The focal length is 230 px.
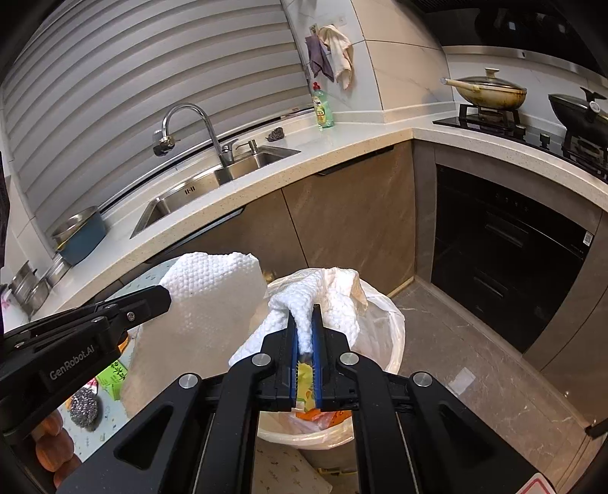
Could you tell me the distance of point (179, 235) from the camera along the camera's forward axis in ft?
1.658

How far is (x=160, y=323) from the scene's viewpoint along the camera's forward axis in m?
0.139

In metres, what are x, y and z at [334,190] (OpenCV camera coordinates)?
(0.085, -0.188, 0.661)

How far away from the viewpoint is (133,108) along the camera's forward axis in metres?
0.684

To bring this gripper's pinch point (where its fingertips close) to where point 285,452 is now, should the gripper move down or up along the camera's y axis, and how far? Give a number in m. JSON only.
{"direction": "down", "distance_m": 0.289}

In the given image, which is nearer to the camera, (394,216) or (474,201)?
(474,201)

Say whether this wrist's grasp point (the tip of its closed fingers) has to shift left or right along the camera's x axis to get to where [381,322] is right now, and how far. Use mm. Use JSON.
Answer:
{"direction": "right", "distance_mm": 100}

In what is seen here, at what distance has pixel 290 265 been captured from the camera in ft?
2.340

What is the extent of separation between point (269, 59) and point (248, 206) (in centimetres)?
89.1

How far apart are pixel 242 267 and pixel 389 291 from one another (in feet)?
3.243

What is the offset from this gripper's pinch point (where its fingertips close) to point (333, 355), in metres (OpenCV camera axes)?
(0.010, 0.002, -0.044)

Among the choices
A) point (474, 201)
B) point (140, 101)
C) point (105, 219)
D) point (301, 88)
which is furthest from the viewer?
point (301, 88)

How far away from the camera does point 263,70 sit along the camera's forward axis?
2.867 ft

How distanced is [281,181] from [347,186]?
216 millimetres

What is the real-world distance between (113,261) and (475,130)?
1115 mm

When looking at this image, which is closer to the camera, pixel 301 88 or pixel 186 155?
pixel 186 155

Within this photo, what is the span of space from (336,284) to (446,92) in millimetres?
1277

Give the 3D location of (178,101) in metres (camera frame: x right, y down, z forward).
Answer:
(-0.571, -0.693, 0.778)

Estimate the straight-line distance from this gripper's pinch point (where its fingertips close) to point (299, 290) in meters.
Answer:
0.018

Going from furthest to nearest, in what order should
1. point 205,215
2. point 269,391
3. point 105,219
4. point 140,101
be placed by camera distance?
point 105,219 > point 140,101 > point 205,215 > point 269,391

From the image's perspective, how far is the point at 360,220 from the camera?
2.489 feet

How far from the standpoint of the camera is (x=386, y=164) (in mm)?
699

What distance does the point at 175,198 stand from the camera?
34.64 inches

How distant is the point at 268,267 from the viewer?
0.682 m

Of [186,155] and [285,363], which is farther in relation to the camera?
[186,155]

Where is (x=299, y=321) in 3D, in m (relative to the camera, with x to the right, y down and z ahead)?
(-0.003, 0.030, 0.105)

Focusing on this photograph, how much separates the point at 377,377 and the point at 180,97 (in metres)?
1.186
